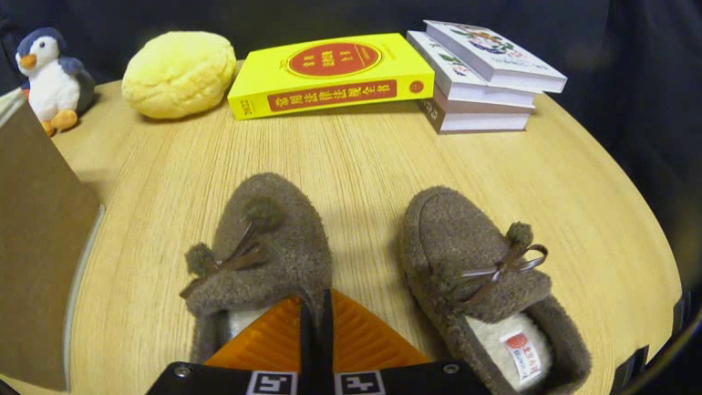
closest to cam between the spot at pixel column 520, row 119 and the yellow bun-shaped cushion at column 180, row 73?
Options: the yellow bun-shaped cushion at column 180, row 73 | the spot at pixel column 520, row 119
the yellow bun-shaped cushion at column 180, row 73
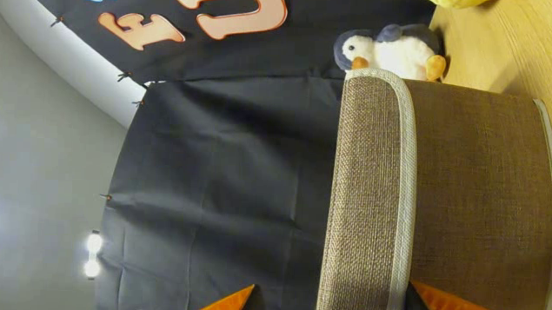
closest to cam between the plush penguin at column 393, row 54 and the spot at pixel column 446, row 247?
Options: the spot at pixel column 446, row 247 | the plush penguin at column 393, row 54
the spot at pixel column 446, row 247
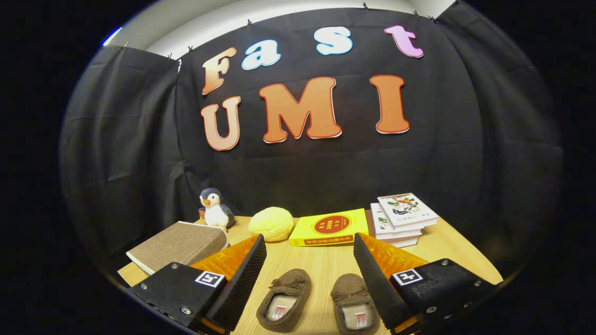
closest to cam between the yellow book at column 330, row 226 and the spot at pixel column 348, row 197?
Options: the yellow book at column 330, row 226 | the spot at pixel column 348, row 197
the yellow book at column 330, row 226
